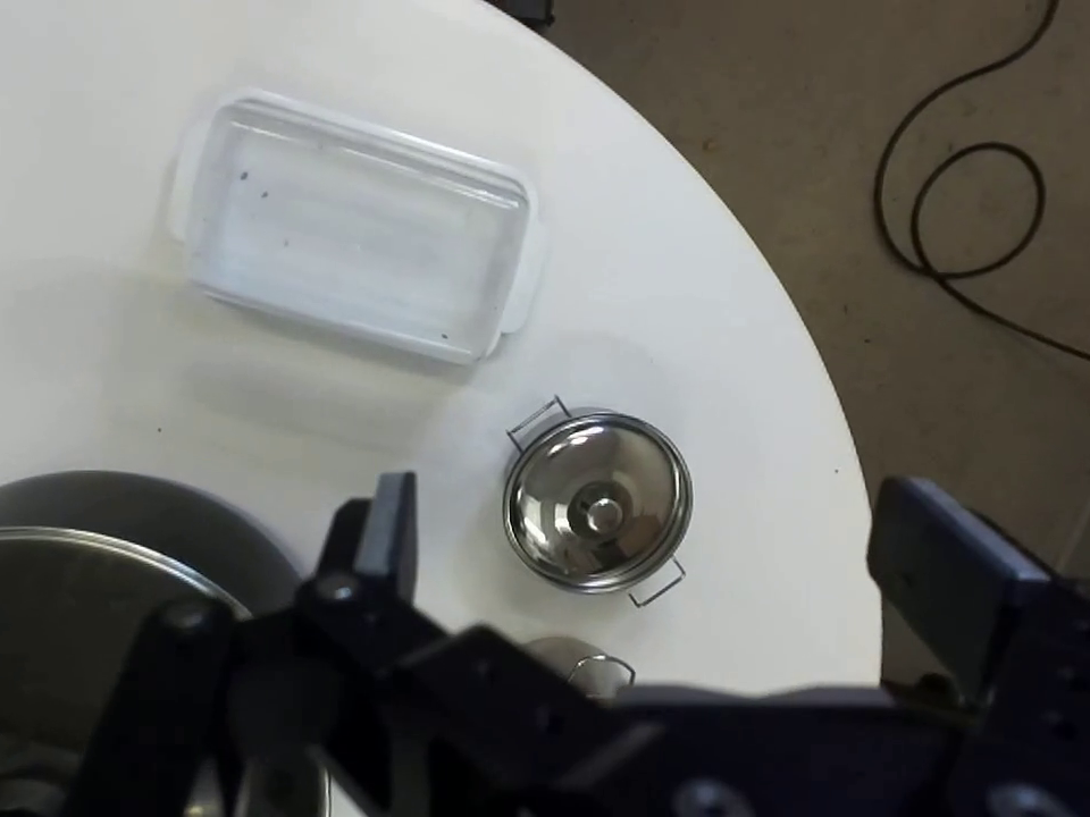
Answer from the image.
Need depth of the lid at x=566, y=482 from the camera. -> Roughly 43.8 cm
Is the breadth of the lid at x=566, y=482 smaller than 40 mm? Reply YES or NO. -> NO
